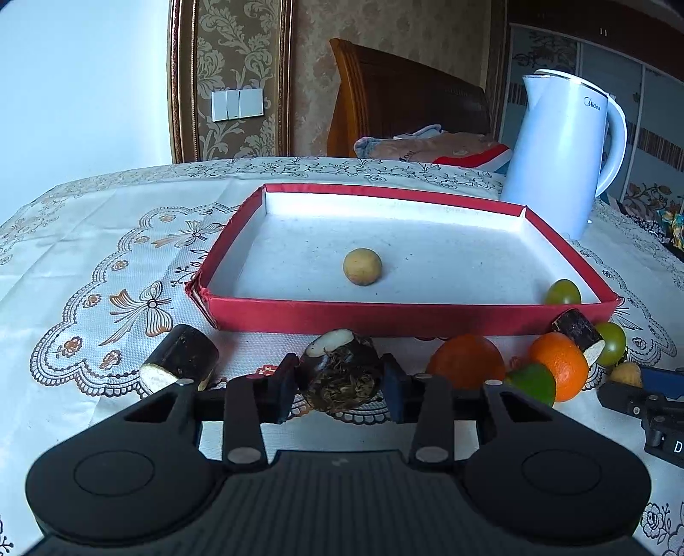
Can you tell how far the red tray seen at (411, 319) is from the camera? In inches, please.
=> around 7.3 inches
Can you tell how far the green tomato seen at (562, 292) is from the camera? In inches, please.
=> around 8.1 inches
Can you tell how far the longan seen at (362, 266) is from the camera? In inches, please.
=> around 9.1 inches
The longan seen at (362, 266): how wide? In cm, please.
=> around 2.9 centimeters
